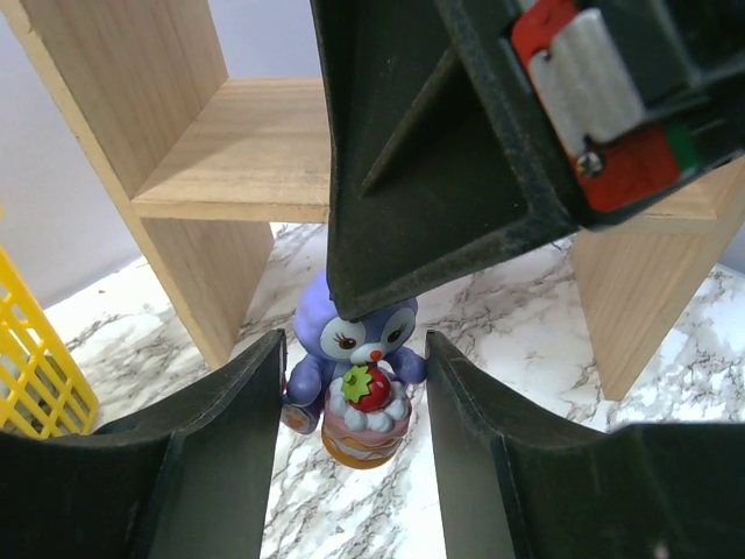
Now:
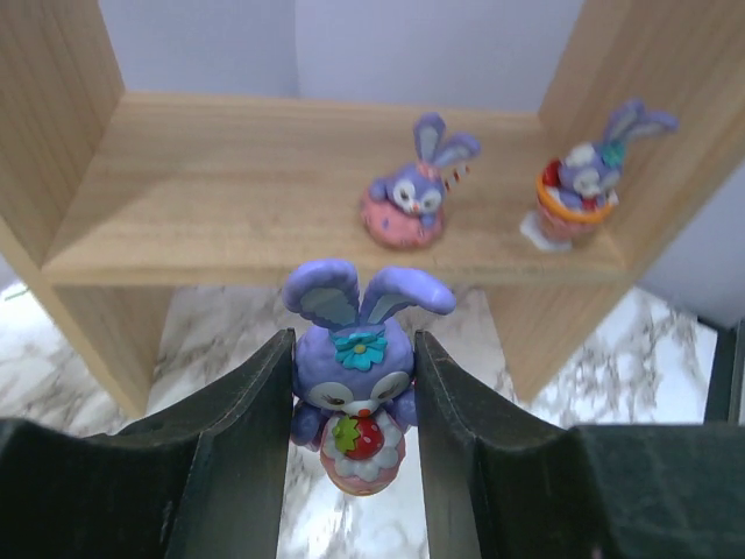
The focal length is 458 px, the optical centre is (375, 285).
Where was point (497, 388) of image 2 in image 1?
[578, 384]
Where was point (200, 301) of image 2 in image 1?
[287, 277]
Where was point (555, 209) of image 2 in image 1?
hidden
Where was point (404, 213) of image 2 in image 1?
hidden
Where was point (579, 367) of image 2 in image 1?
[688, 370]
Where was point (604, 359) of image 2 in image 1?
[725, 365]
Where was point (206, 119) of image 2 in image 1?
[288, 95]
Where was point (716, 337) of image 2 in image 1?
out of view
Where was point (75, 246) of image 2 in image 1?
[160, 185]
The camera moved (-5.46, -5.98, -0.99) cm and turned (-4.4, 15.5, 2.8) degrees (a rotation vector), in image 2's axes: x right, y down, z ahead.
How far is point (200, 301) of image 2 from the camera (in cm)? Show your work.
Same point in image 1: (287, 277)
Lens distortion: small
Without the rotation = (287, 277) rotated by (4.4, -15.5, -2.8) degrees = (146, 247)
Parallax in x = 146 - 200 = -54 px
Pixels from centre = 146 - 375 = -229 px
Depth = (focal length × move right - pixels from centre × move ahead) / parallax = (458 × (-5.46) - (-229) × (-0.99)) / (-54) = (-2500.68 - 226.71) / (-54) = -2727.39 / (-54) = 50.5 cm
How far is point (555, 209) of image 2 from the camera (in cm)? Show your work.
Same point in image 1: hidden, so can't triangulate
Estimated depth ≈ 28.2 cm
